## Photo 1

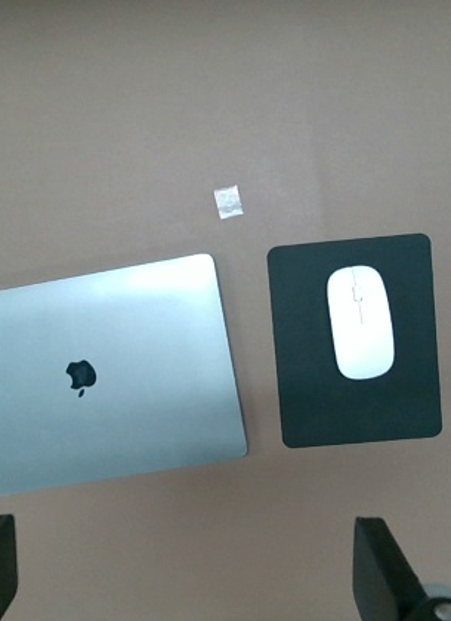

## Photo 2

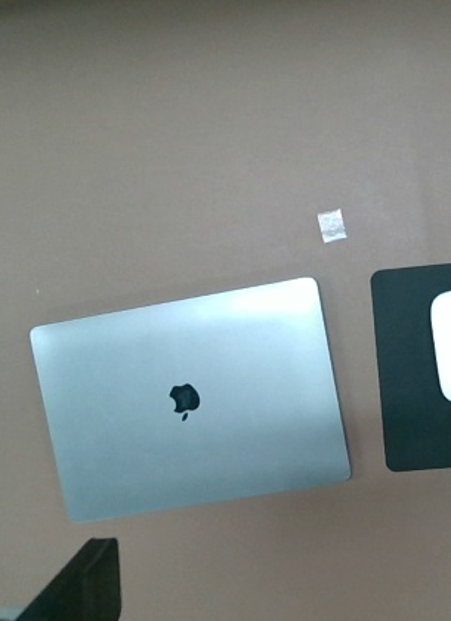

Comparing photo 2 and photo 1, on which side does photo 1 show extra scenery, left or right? right
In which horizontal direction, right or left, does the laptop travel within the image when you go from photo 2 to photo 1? left
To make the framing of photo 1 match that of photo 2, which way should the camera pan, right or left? left
